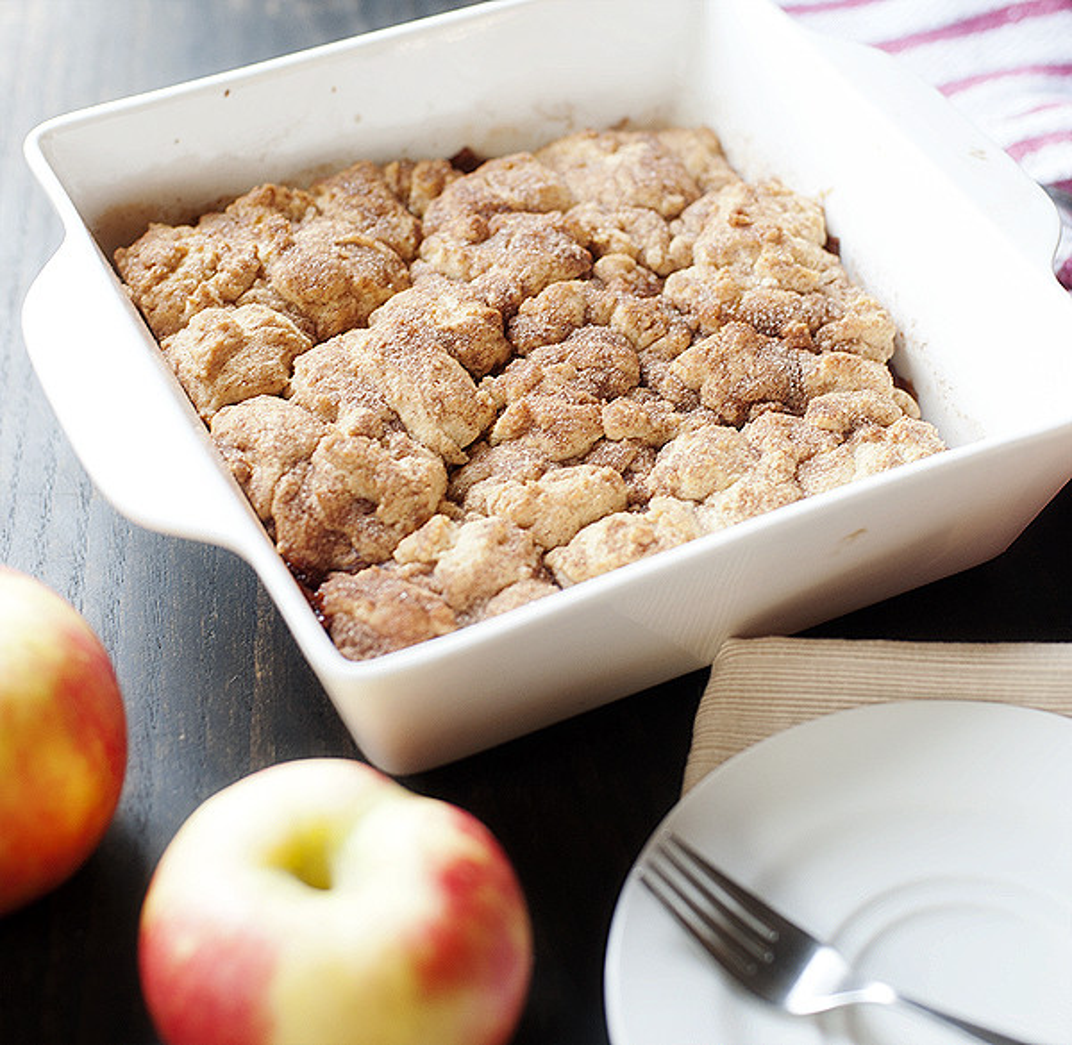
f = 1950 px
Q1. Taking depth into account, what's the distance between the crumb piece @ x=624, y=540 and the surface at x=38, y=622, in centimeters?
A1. 14.5 centimeters

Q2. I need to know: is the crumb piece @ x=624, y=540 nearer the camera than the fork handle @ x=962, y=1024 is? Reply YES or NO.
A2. NO

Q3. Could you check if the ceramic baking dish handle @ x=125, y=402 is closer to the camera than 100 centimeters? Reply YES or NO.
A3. YES

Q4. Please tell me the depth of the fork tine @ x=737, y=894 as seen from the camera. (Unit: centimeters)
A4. 44.0 centimeters

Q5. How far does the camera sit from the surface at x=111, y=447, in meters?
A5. 0.502 meters

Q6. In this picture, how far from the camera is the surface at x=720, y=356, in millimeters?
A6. 549 millimeters

